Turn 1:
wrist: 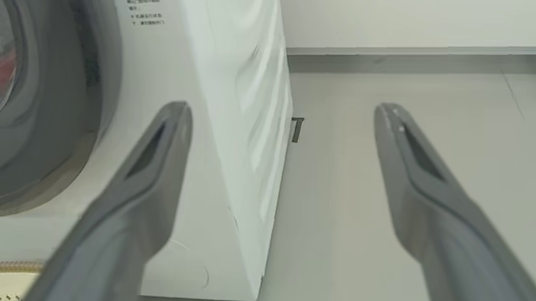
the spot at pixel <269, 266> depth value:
69 cm.
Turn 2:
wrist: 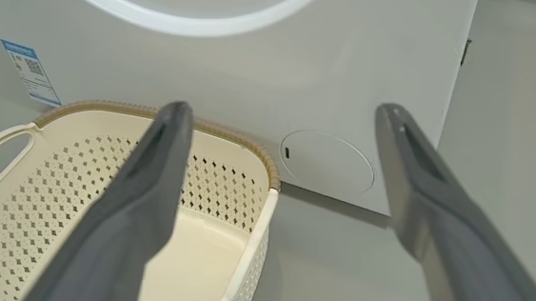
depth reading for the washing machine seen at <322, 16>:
38 cm.
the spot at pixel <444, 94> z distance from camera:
39 cm.
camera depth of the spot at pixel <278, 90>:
46 cm.
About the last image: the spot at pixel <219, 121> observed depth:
53 cm.
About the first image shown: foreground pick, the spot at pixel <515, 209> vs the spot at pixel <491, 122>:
The spot at pixel <515, 209>.
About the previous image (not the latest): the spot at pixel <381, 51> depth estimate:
101 cm.
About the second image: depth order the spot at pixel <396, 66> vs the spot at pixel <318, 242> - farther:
The spot at pixel <318, 242>.
